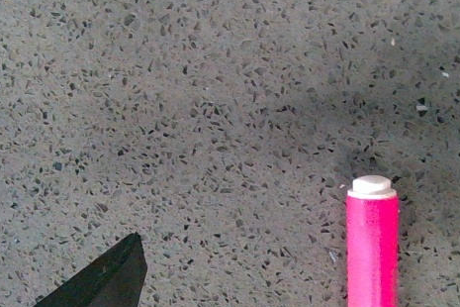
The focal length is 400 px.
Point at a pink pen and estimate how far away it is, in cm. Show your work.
Position in the image: (372, 200)
Edge pixels: (348, 283), (397, 283)
Apparent size = 397 - 348 = 49 px
Physical size: about 1.5 cm
Depth = focal length * physical size / apparent size = 400 * 1.5 / 49 = 12.2 cm
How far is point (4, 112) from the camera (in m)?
0.153
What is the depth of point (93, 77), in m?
0.146
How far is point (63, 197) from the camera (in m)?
0.151
